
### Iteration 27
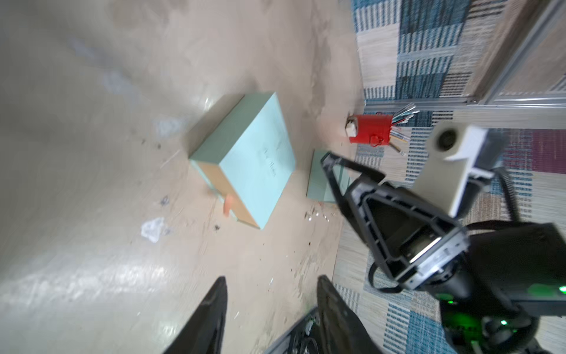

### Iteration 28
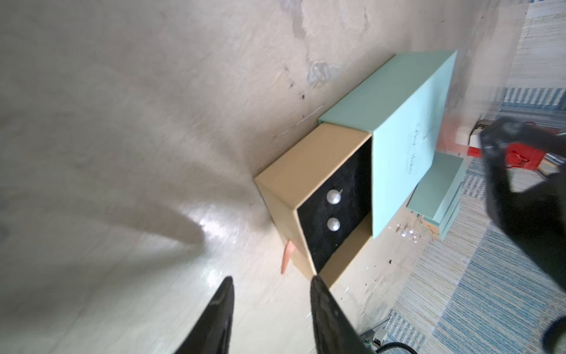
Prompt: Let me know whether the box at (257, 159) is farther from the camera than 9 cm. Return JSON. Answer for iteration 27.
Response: {"value": true}


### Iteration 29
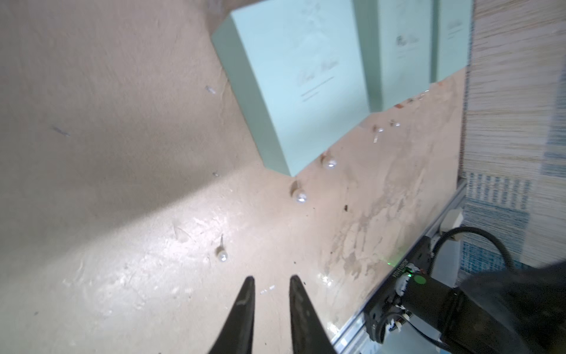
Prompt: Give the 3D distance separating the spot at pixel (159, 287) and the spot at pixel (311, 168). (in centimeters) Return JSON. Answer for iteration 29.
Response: {"value_cm": 14.3}

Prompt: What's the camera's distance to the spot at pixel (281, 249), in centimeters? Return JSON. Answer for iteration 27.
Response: {"value_cm": 31.0}

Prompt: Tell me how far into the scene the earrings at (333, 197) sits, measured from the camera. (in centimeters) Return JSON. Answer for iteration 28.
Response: {"value_cm": 11.8}

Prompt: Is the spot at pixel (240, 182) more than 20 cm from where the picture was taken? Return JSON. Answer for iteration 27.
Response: {"value": false}

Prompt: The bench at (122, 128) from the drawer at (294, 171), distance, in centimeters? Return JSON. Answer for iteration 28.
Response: {"value_cm": 6.7}

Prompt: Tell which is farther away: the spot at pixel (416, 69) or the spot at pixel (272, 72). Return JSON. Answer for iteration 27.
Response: {"value": "spot at pixel (416, 69)"}

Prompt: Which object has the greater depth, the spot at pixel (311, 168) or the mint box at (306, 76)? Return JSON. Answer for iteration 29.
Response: {"value": "spot at pixel (311, 168)"}

